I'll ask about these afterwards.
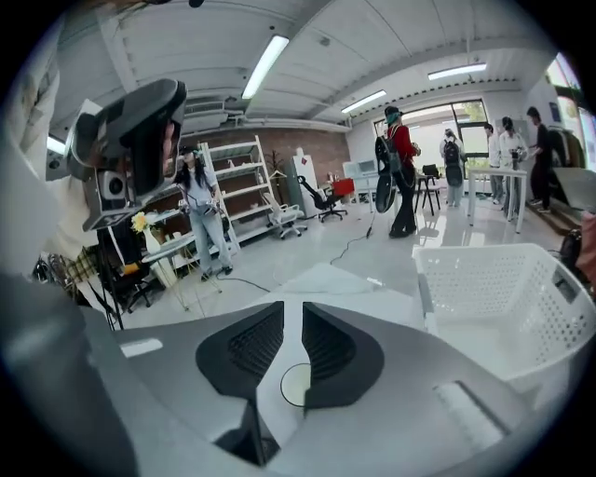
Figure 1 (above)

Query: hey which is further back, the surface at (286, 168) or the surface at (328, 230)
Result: The surface at (286, 168).
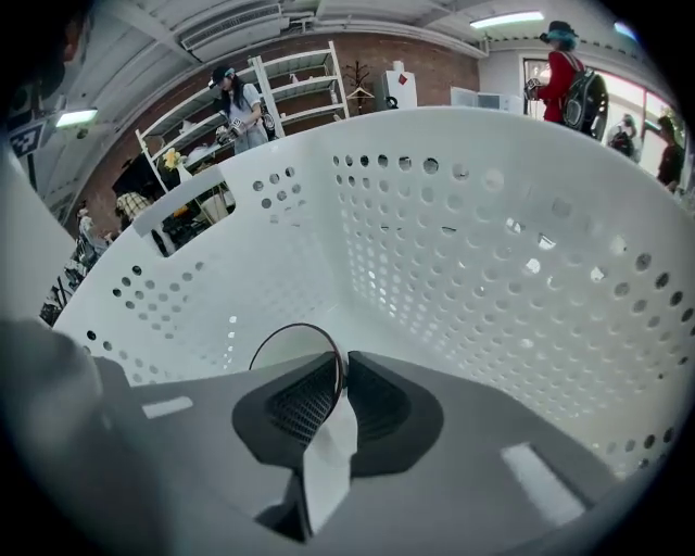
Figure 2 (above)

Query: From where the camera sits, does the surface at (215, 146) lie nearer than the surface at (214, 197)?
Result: Yes.
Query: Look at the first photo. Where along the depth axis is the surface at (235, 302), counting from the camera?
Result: 3.9 ft.
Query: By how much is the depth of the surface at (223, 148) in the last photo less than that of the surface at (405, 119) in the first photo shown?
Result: 3.5 ft.
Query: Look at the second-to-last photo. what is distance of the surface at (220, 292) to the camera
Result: 4.5 ft.
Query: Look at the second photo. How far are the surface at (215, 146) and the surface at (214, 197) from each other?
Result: 2.5 ft.
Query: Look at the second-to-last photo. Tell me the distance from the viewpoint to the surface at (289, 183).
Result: 11.2 ft.
